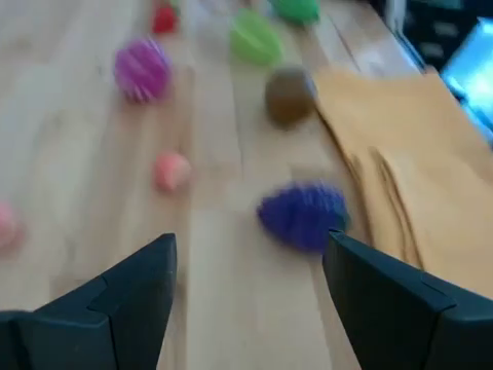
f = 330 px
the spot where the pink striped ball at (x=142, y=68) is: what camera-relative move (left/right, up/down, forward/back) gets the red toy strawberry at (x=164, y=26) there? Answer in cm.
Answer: left 0.2 / down 9.5 / back 11.6
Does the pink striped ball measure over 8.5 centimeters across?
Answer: no
